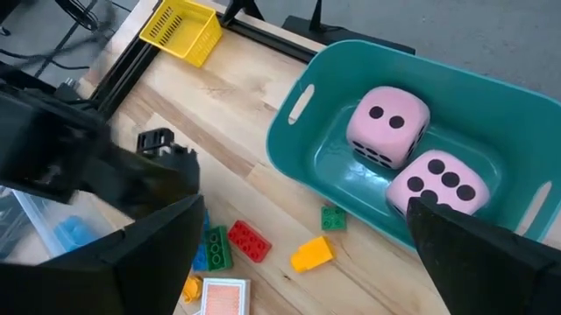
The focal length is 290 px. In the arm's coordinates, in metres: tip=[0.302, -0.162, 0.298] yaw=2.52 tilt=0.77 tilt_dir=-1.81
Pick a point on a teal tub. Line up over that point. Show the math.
Teal tub: at (492, 113)
Spot straight below the gripper: (366, 246)
Gap right in the image ≈ 0.153 m
Gap up in the image ≈ 0.135 m
Image right, in the arm's axes = (cos(yaw), sin(yaw)) = (cos(2.52), sin(2.52)) = (-0.813, 0.582)
Image up, in the arm's axes = (-sin(yaw), cos(yaw)) = (-0.582, -0.813)
Move = gap right · image right + gap up · image up = 0.153 · (-0.813, 0.582) + 0.135 · (-0.582, -0.813) = (-0.203, -0.021) m
New position = tip + move = (0.302, -0.162) + (-0.203, -0.021) = (0.099, -0.183) m
Distance to move = √((-0.203)² + (-0.021)²) = 0.204 m
Lined up before moving (within 0.02 m)? 0.204 ≥ 0.02, so no
